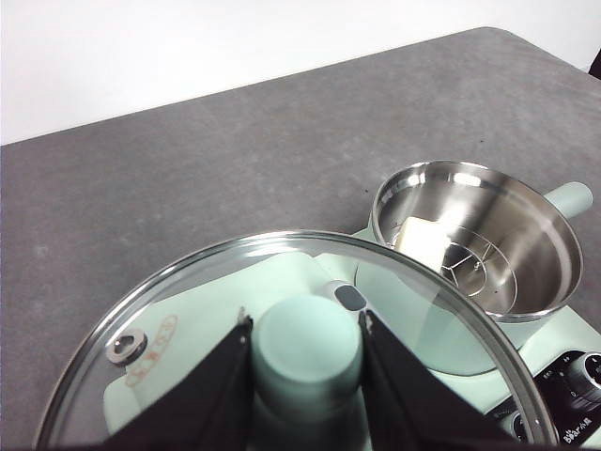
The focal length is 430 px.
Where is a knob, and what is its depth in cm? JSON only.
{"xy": [585, 368], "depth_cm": 32.7}
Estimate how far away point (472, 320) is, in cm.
16.0
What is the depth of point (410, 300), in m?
0.18
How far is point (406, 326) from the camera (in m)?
0.28
